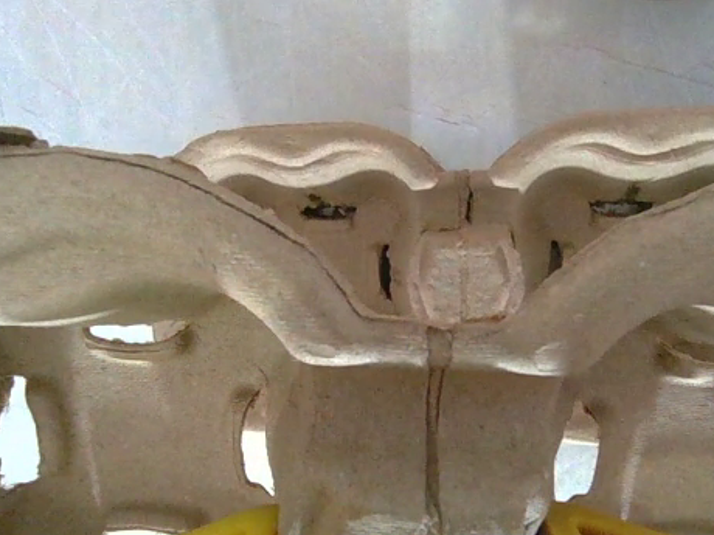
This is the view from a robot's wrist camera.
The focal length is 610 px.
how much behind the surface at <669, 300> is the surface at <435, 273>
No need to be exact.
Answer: 107 mm
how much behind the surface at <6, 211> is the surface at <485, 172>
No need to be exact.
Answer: 115 mm
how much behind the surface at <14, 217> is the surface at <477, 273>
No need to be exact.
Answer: 107 mm
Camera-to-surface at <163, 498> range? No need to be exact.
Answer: 115 mm
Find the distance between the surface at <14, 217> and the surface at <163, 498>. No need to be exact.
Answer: 65 mm
